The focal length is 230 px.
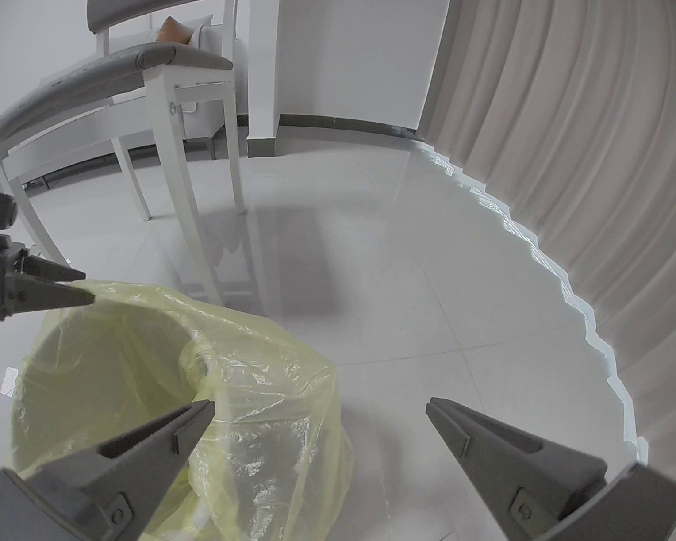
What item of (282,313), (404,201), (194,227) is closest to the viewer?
(194,227)

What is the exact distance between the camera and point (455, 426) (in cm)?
7.0

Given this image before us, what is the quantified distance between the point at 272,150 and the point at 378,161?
569mm

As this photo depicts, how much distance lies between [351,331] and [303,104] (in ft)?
5.652

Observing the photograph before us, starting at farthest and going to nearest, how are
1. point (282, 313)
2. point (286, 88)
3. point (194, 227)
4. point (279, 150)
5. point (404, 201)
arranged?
point (286, 88), point (279, 150), point (404, 201), point (282, 313), point (194, 227)

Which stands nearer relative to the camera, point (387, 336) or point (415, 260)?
point (387, 336)

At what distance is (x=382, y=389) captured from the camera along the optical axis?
37.7cm

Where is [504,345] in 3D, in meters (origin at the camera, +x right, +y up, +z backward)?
(0.420, -0.176, -0.486)

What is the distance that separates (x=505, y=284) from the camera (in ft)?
2.147

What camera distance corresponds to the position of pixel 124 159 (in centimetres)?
45.7

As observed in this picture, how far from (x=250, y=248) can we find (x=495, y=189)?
125.1 centimetres

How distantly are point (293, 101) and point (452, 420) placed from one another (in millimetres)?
1928

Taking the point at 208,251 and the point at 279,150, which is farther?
the point at 279,150

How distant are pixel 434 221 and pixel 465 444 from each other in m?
0.870

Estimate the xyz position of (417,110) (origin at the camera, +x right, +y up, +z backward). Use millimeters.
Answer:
(655, 1297, -1624)

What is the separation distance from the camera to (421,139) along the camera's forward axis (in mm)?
1734

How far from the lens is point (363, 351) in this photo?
427 millimetres

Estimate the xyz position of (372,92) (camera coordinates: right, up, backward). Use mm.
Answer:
(279, 1331, -1489)

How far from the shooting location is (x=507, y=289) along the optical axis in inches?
25.07

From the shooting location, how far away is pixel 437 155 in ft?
5.097

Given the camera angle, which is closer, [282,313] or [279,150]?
[282,313]

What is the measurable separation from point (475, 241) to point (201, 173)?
1.159 meters

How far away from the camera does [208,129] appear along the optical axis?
2.828 feet
